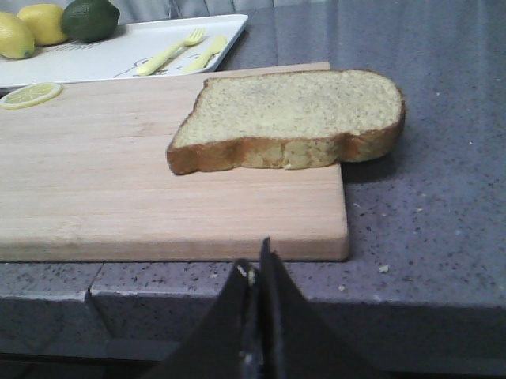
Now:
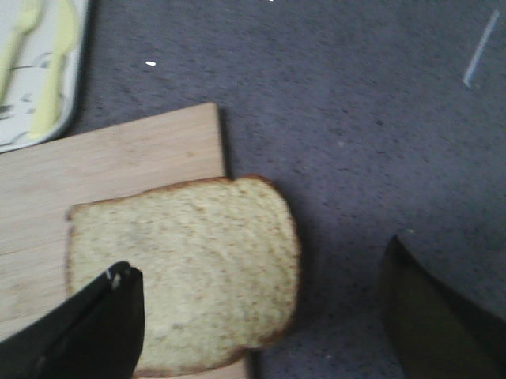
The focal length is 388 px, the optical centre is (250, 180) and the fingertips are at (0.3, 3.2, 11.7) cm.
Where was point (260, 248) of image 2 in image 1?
[366, 96]
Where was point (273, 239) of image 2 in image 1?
[378, 93]
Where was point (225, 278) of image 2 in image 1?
[333, 105]
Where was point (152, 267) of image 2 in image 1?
[269, 100]
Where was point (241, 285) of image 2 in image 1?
[347, 108]
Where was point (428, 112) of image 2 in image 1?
out of view
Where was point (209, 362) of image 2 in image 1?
[311, 137]
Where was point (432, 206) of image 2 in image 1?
out of view
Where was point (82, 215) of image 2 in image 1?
[215, 81]
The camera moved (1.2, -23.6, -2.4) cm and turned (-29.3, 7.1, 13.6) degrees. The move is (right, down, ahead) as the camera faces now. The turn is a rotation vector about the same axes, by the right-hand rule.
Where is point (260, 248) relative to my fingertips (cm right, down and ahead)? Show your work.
In image 1: (366, 96)
Lens distortion: small
Corrected for the turn = (366, 96) rotated by (29.3, -7.1, -13.6) degrees = (285, -185)
Shift in y = -185 - 248 = -433 px
Pixels from centre = -185 - 180 = -365 px
Depth = (focal length * move down - pixels from centre * move ahead) / shift = (388 * (-23.6) - (-365) * (-2.4)) / (-433) = (-9156.8 - 876) / (-433) = -10032.8 / (-433) = 23.2 cm
Right of the camera = (x - centre x) * depth / focal length = (260 - 250) * 23.2 / 388 = 0.6 cm
Down from the camera = (y - centre y) * depth / focal length = (248 - 180) * 23.2 / 388 = 4.1 cm
Offset = (right, down, depth) - fingertips = (0.6, 4.1, 23.2) - (0.3, 3.2, 11.7) = (0.3, 0.9, 11.5) cm
Would the fingertips close on that exact spot? no
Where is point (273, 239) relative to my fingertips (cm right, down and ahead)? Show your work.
In image 1: (378, 93)
Lens distortion: small
Corrected for the turn = (378, 93) rotated by (29.3, -7.1, -13.6) degrees = (300, -193)
Shift in y = -193 - 239 = -432 px
Pixels from centre = -193 - 180 = -373 px
Depth = (focal length * move down - pixels from centre * move ahead) / shift = (388 * (-23.6) - (-373) * (-2.4)) / (-432) = (-9156.8 - 895.2) / (-432) = -10052 / (-432) = 23.3 cm
Right of the camera = (x - centre x) * depth / focal length = (273 - 250) * 23.3 / 388 = 1.4 cm
Down from the camera = (y - centre y) * depth / focal length = (239 - 180) * 23.3 / 388 = 3.5 cm
Offset = (right, down, depth) - fingertips = (1.4, 3.5, 23.3) - (0.3, 3.2, 11.7) = (1.1, 0.3, 11.6) cm
Would the fingertips close on that exact spot? no
